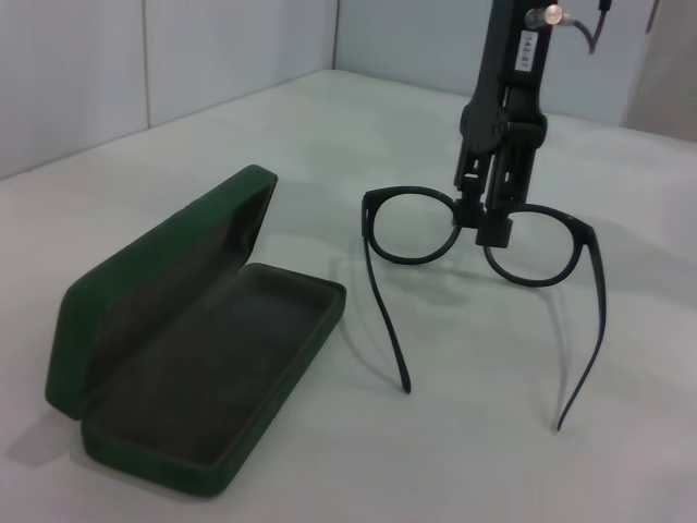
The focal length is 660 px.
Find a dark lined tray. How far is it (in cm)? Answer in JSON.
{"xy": [191, 371], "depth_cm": 31.7}
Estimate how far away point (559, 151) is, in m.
0.706
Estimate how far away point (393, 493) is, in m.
0.273
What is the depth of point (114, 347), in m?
0.270
